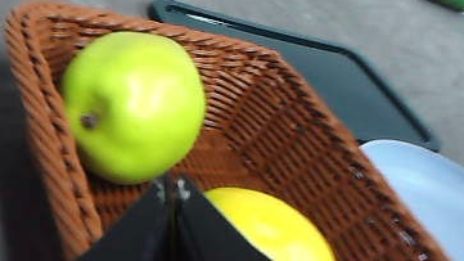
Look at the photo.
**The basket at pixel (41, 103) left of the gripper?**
yes

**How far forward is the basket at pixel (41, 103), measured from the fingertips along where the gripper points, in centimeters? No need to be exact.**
10

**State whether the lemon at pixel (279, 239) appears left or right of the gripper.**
right

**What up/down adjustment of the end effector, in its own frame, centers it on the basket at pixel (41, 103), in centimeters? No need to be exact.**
down 2

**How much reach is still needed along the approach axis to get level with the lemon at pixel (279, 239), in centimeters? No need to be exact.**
8

